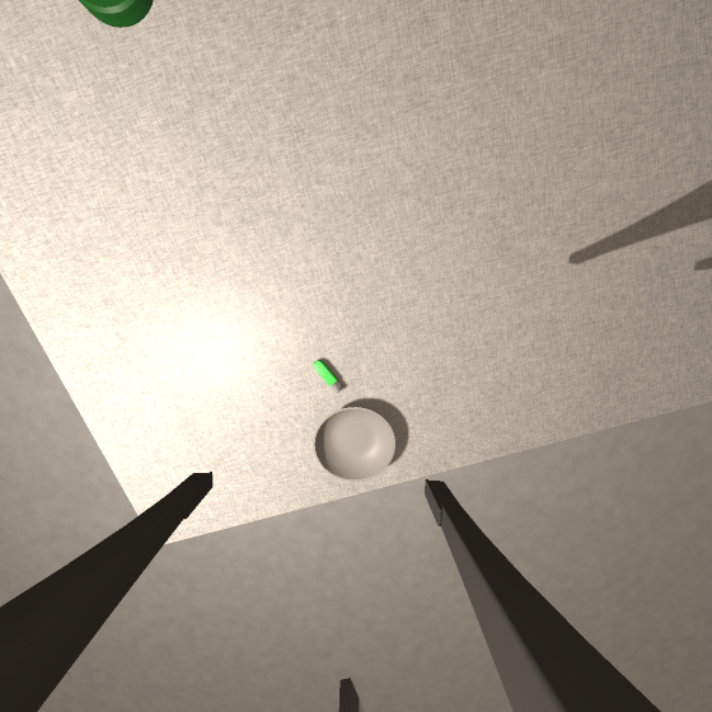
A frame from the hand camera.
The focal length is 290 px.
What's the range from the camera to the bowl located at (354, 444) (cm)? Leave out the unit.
44.2
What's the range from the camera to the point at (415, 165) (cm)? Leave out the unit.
35.7
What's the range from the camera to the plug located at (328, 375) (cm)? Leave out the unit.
40.7
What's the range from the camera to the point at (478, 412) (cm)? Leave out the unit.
43.7
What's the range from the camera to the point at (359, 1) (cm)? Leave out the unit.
31.8
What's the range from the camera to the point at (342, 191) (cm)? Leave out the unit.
36.3
